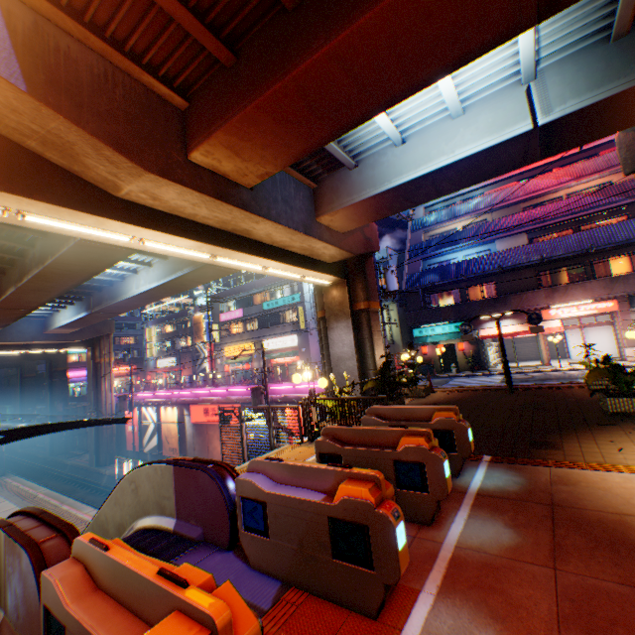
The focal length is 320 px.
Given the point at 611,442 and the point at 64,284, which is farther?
the point at 64,284

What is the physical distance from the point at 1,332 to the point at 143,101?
3223 cm

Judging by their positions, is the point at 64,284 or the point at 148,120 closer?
the point at 148,120

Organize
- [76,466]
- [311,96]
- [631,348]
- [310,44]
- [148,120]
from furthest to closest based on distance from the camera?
[76,466]
[631,348]
[148,120]
[311,96]
[310,44]

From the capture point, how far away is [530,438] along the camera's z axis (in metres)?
7.40

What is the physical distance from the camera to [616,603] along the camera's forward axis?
280cm

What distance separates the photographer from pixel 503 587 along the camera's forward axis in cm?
312

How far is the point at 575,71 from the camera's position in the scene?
25.6 ft

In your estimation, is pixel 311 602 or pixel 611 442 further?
pixel 611 442

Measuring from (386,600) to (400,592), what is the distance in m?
0.18

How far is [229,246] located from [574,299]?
73.6 feet

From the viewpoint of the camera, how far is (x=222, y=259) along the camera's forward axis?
1095cm

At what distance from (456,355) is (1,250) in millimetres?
29742

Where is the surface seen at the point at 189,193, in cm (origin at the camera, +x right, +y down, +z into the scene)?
(-320, -308, 792)

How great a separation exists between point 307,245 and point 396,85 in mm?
6722

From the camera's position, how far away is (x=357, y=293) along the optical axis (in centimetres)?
1639

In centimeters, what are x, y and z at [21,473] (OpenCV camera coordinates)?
(-3565, 1881, 3822)

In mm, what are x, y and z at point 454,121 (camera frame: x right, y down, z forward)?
(4071, -5805, 9406)

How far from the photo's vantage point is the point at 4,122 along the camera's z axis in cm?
585

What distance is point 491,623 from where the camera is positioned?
9.02 ft

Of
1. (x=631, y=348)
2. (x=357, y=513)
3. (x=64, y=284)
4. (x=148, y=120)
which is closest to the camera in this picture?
(x=357, y=513)

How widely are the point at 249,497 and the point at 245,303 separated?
38831 mm

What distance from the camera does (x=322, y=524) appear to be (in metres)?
3.29
